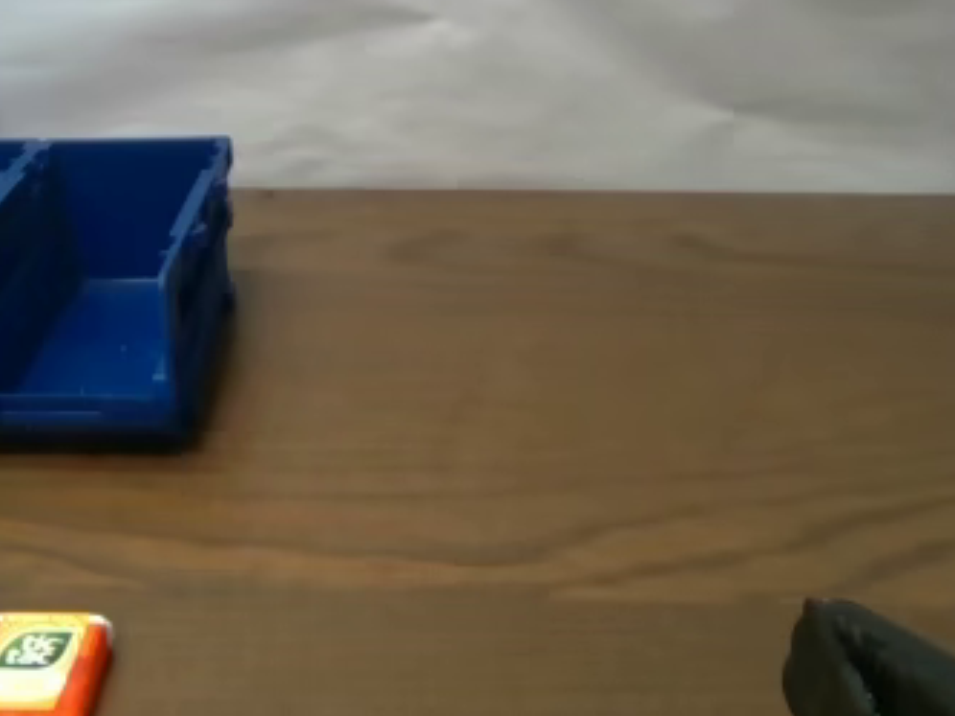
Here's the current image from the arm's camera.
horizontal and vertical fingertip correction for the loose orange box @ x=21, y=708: 0.10 m left, 0.15 m down.
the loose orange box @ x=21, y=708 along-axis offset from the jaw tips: 0.10 m.
